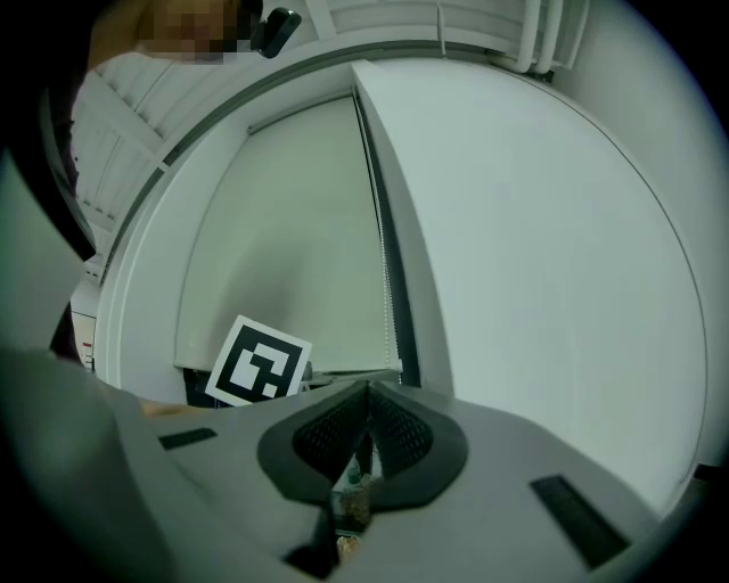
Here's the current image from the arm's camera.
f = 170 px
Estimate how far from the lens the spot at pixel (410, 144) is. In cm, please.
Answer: I'd say 15.4 centimetres.
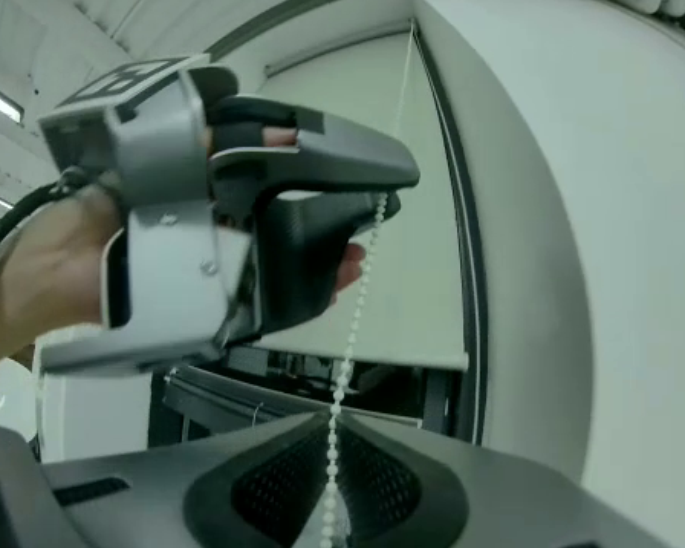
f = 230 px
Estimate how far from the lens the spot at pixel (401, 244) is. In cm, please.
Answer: I'd say 38.3 centimetres.
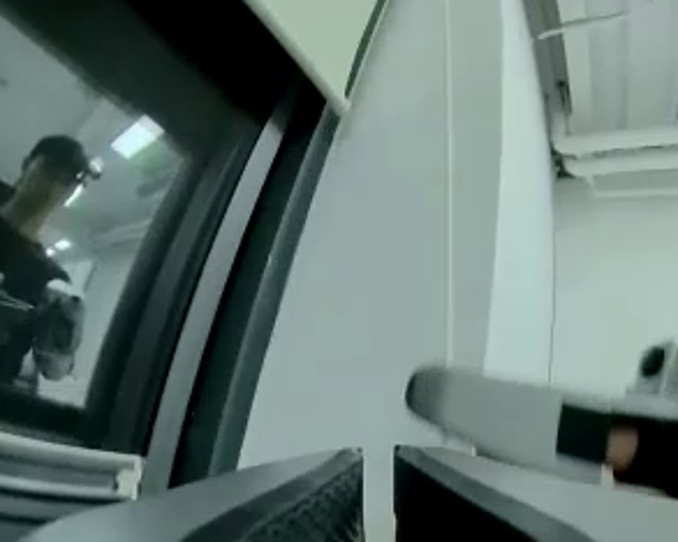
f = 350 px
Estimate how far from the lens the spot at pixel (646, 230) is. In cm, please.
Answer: I'd say 137.9 centimetres.
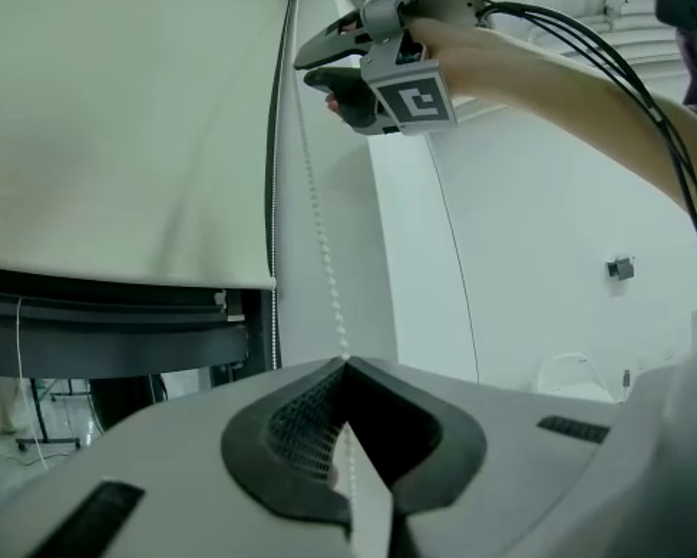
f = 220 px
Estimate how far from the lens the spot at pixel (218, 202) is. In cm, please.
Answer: I'd say 32.3 centimetres.
